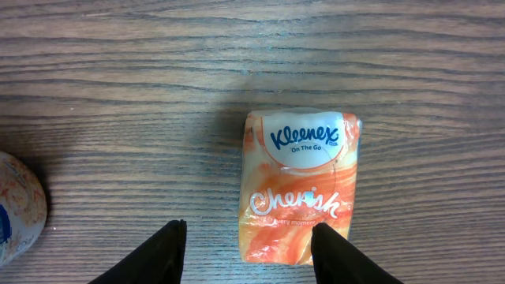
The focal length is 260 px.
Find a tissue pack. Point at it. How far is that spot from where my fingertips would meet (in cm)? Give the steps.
Where the fingertips would meet: at (249, 234), depth ≈ 9.5 cm
Tissue pack: at (304, 185), depth ≈ 11.6 cm
Ahead = object depth - fingertip depth = 11.6 - 9.5 = 2.1 cm
Right of the fingertips ≈ 2.5 cm
Down from the fingertips ≈ -1.4 cm
Straight-line distance = √(ahead² + right² + down²) = √(2.1² + 2.5² + (-1.4)²) = 3.6 cm
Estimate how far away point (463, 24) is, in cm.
13.1
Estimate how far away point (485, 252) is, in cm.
14.9
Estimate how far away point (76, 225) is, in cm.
14.8
